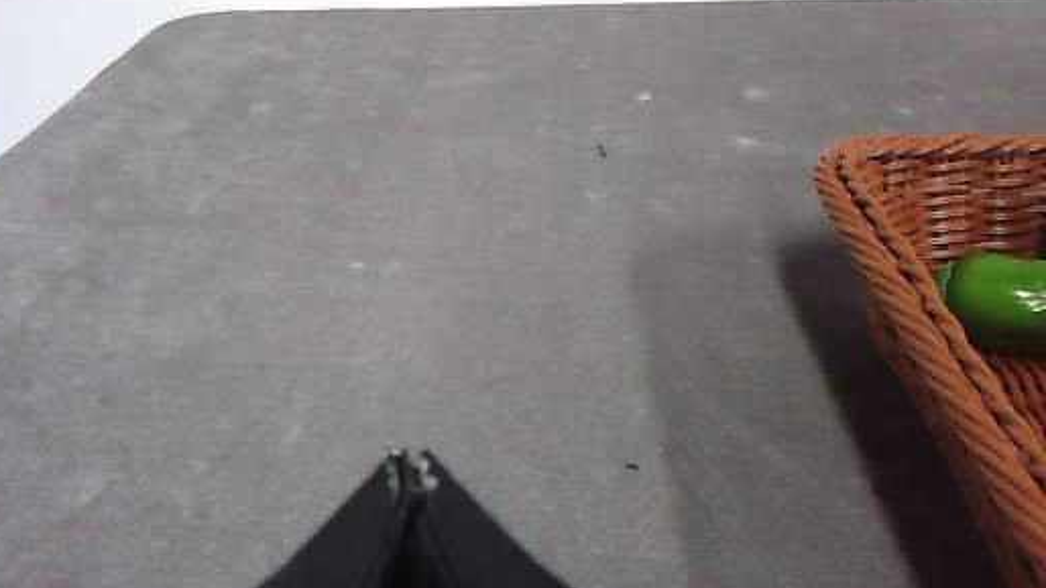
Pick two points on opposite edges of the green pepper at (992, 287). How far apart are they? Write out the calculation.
Real size ≈ 3.3 cm
Endpoints: (992, 253), (992, 350)
Apparent size = 350 - 253 = 97 px
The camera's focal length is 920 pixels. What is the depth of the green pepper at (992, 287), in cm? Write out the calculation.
Depth = focal length * real size / apparent size = 920 * 3.3 / 97 = 31.3 cm
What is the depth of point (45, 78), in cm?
80.2
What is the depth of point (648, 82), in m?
0.590
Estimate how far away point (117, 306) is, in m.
0.398
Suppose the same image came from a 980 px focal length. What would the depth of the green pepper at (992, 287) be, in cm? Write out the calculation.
Depth = focal length * real size / apparent size = 980 * 3.3 / 97 = 33.3 cm
